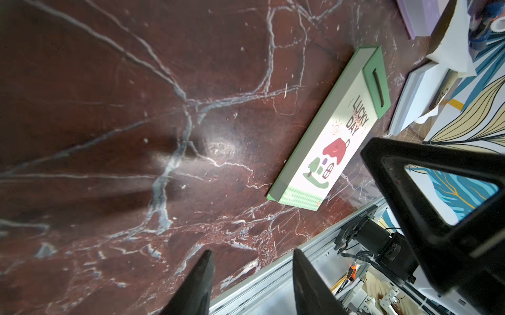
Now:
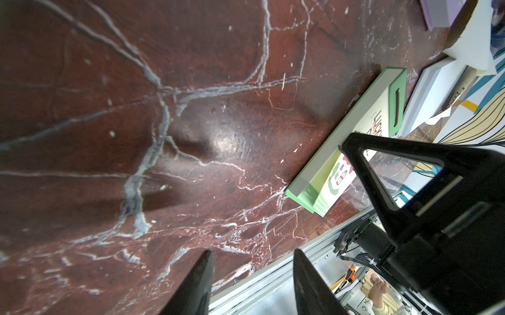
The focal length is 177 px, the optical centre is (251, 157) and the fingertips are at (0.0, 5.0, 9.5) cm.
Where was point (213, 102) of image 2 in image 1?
[227, 110]
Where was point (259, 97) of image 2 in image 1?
[265, 104]
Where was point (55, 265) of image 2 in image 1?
[93, 258]
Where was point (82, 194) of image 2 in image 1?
[119, 193]
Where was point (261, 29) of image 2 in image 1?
[267, 48]
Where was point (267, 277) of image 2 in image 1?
[272, 275]
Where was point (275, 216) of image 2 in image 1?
[279, 214]
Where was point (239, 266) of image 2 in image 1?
[247, 263]
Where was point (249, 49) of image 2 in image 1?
[257, 65]
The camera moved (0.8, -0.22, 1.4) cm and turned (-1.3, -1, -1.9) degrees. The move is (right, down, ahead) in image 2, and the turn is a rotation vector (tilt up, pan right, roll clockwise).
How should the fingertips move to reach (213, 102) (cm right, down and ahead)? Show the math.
In image 1: (227, 110)
Lens distortion: small
Without the rotation = (227, 110) rotated by (1.3, 1, 1.9) degrees = (232, 105)
Shift in x = 232 - 213 = 19 px
Pixels from centre = 232 - 251 = -19 px
Depth = (focal length × move right - pixels from centre × move ahead) / shift = (177 × 0.8 - (-19) × 1.4) / 19 = (141.6 - (-26.6)) / 19 = 168.2 / 19 = 8.9 cm
Right of the camera ≈ -1.9 cm
Down from the camera ≈ -2.6 cm
From the fingertips = (right, down, depth) - fingertips = (-1.9, -2.6, 8.9) - (0.0, 5.0, 9.5) = (-1.9, -7.6, -0.6) cm
Between the fingers? no
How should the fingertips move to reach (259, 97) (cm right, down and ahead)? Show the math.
In image 1: (265, 104)
Lens distortion: small
Without the rotation = (265, 104) rotated by (1.3, 1, 1.9) degrees = (270, 100)
Shift in x = 270 - 259 = 11 px
Pixels from centre = 270 - 251 = 19 px
Depth = (focal length × move right - pixels from centre × move ahead) / shift = (177 × 0.8 - 19 × 1.4) / 11 = (141.6 - 26.6) / 11 = 115 / 11 = 10.5 cm
Right of the camera ≈ 0.5 cm
Down from the camera ≈ -3.3 cm
From the fingertips = (right, down, depth) - fingertips = (0.5, -3.3, 10.5) - (0.0, 5.0, 9.5) = (0.5, -8.3, 1.0) cm
Between the fingers? no
